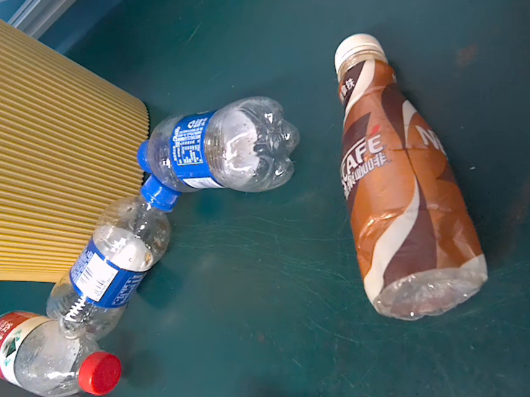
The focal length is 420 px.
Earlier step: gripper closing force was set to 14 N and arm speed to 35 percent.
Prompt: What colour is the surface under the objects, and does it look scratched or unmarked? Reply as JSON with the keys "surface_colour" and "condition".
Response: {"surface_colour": "dark green", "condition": "scratched"}

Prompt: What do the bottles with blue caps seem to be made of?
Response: They seem to be made of clear plastic.

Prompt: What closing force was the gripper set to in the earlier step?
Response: The gripper closing force was set to 14 N.

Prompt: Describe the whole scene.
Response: Four plastic bottles lie on a dark, greenish surface. Two clear ones have blue caps and labels, one at the lower left has a red cap, and a brown-wrapped coffee bottle lies apart on the right. A yellow ribbed object stands at the left edge.

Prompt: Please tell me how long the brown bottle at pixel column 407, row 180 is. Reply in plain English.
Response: That's around 16.7 cm.

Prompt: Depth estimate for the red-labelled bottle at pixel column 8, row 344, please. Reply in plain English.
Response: 38.7 cm from the camera.

